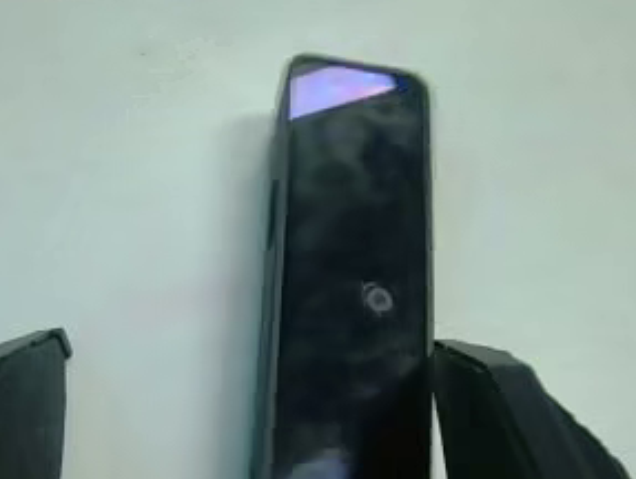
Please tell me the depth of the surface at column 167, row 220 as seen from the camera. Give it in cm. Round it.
~15 cm

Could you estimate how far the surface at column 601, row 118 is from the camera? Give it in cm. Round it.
~19 cm

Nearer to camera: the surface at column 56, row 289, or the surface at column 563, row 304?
The surface at column 56, row 289

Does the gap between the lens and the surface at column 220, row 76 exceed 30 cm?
No

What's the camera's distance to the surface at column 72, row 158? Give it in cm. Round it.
~15 cm

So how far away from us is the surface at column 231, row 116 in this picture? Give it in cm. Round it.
~17 cm

